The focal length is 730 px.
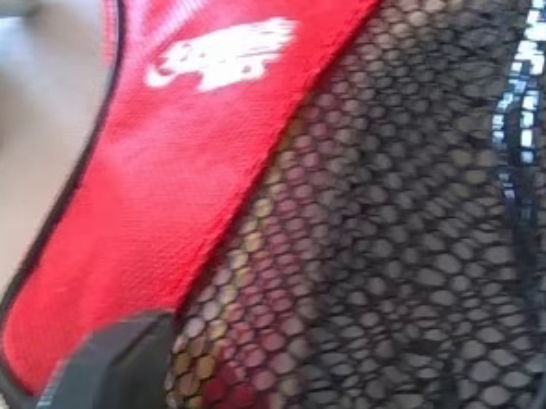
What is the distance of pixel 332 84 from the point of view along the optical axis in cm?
15.2

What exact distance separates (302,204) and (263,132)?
20mm

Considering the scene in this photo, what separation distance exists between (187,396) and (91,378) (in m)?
0.039

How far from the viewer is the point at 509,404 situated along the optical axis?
4.27 inches

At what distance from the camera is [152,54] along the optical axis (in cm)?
18.5

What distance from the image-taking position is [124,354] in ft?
0.342

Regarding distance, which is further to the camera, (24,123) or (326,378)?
(24,123)

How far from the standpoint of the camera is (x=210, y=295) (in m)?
0.140

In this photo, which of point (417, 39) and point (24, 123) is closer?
point (417, 39)

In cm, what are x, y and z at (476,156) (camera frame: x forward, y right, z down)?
(13.3, 3.7, -0.9)

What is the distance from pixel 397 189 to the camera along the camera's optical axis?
0.446 ft

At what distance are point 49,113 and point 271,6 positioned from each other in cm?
8.9

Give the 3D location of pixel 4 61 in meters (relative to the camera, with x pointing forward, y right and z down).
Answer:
(0.253, -0.088, -0.046)

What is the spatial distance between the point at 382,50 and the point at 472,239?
0.160ft

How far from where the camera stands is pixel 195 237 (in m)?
0.147

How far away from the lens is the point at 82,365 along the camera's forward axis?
0.326 ft

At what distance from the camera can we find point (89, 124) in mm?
216

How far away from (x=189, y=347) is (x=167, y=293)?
13 millimetres

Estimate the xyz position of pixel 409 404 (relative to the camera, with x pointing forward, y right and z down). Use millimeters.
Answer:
(115, 22, 32)
